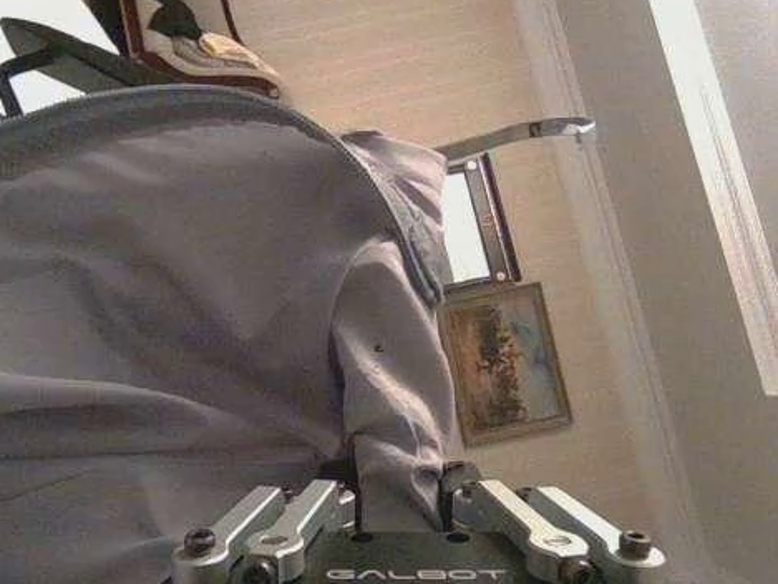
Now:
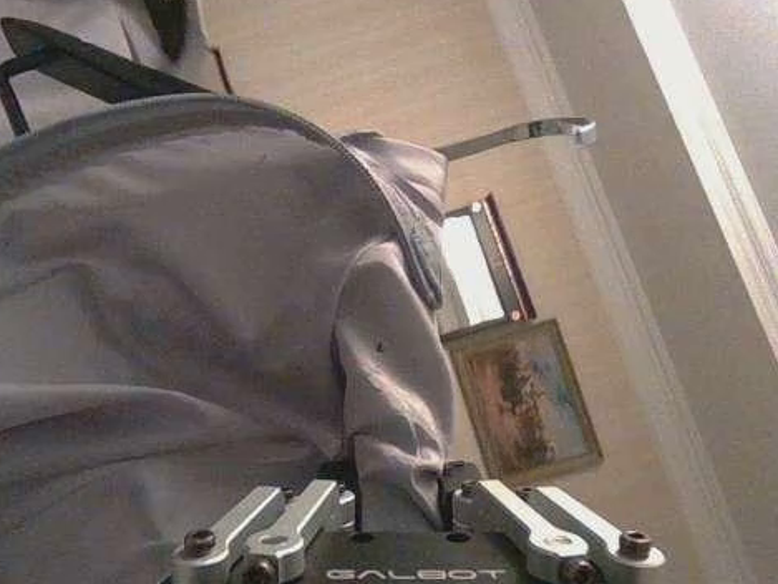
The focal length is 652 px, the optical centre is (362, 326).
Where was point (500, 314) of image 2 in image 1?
[485, 273]
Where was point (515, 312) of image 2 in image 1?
[500, 273]
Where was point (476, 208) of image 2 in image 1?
[472, 166]
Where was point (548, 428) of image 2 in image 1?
[522, 389]
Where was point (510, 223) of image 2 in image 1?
[503, 184]
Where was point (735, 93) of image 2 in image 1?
[738, 70]
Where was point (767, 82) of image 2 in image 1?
[770, 60]
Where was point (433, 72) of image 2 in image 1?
[440, 23]
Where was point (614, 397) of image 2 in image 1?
[590, 363]
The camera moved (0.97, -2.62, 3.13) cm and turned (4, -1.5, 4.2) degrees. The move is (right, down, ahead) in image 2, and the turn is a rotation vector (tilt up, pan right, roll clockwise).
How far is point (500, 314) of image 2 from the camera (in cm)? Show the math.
Match in image 1: (485, 273)
Lens distortion: small
Corrected for the turn = (485, 273) rotated by (-4, 1.5, -4.2) degrees = (500, 309)
Parallax in y = 309 - 314 = -5 px, too small to triangulate
Depth by eye ≈ 363.8 cm
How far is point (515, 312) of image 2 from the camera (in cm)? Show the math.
Match in image 1: (500, 273)
Lens distortion: small
Corrected for the turn = (500, 273) rotated by (-4, 1.5, -4.2) degrees = (515, 308)
Parallax in y = 308 - 312 = -4 px, too small to triangulate
Depth by eye ≈ 362.9 cm
